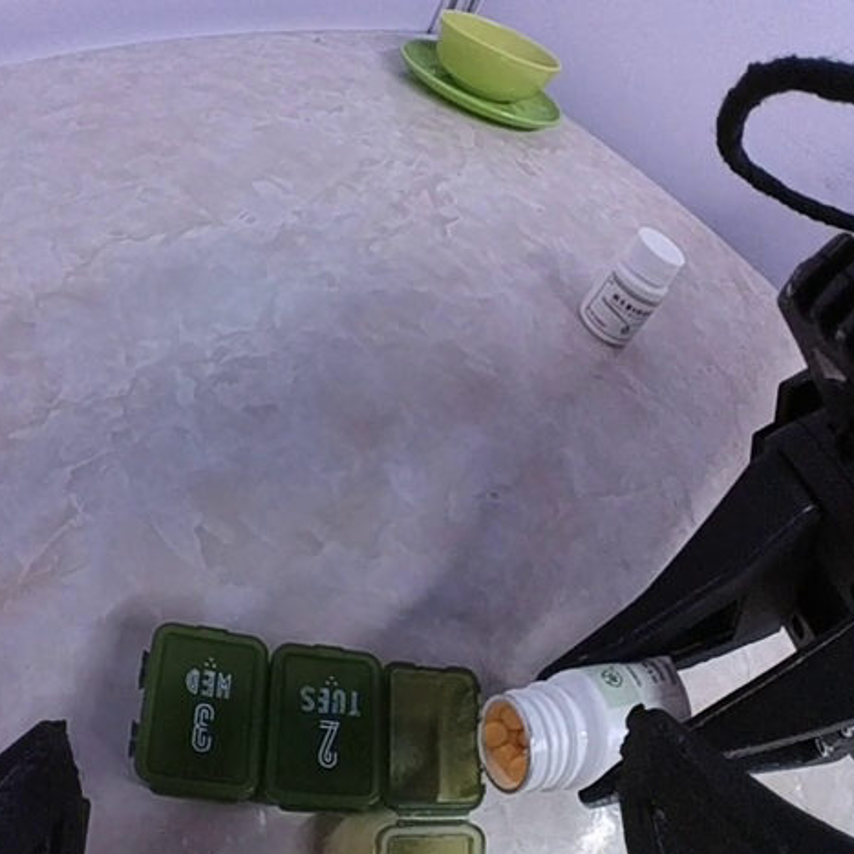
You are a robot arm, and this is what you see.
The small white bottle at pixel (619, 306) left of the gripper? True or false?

False.

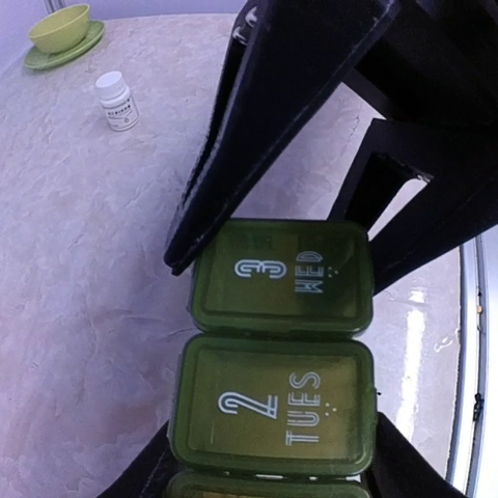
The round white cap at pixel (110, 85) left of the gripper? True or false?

True.

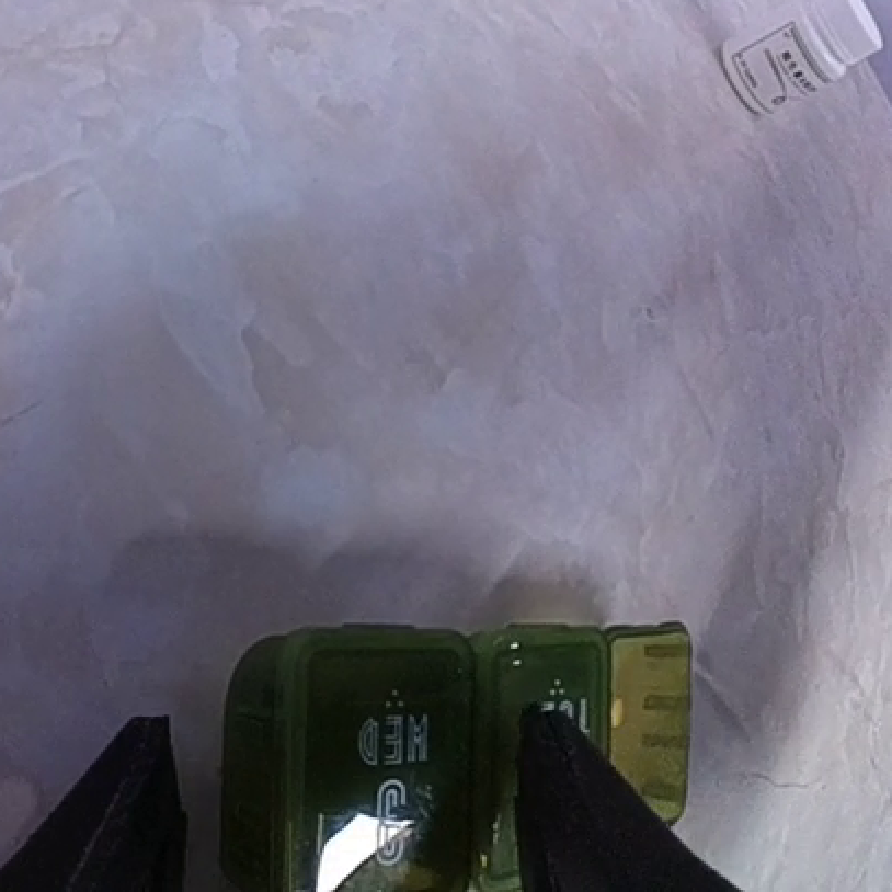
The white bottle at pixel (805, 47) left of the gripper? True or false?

False.

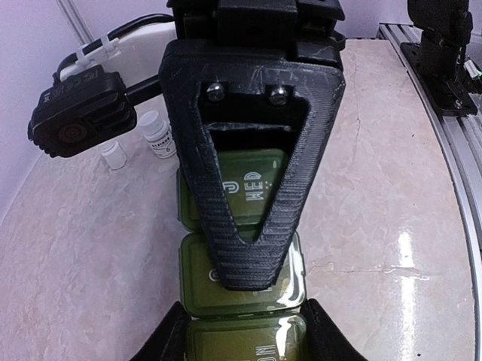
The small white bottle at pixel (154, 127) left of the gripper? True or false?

True.

